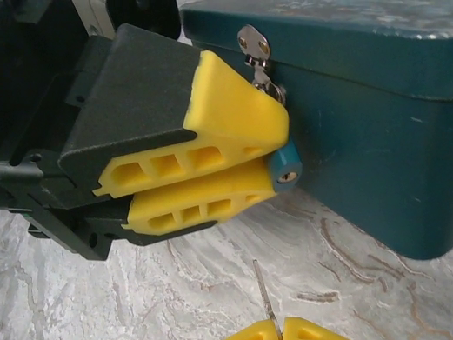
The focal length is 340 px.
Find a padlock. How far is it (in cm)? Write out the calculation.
Pixel: (283, 165)
Edge pixels: (269, 172), (300, 161)
Span in pixels = sqrt((300 - 269)^2 + (172 - 161)^2) = 33 px
Physical span: about 1.3 cm
Distance from the camera = focal length * physical span / span in pixels = 340 * 1.3 / 33 = 13.4 cm
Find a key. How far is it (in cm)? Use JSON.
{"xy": [265, 291], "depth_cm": 19.8}
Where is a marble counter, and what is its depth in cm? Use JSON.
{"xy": [109, 287], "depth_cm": 27.8}
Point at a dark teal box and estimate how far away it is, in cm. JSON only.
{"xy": [415, 130], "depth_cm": 9.2}
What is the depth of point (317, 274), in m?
0.193
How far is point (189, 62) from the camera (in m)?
0.111
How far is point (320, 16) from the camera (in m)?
0.104
